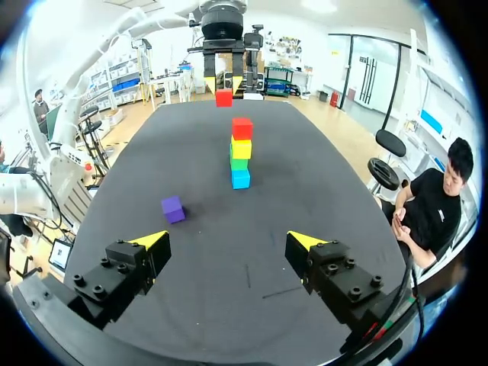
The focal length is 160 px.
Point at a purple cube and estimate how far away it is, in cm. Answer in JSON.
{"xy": [173, 209], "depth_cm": 23.4}
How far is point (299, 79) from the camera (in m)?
3.640
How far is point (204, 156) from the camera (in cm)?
38.5
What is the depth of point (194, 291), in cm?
17.1
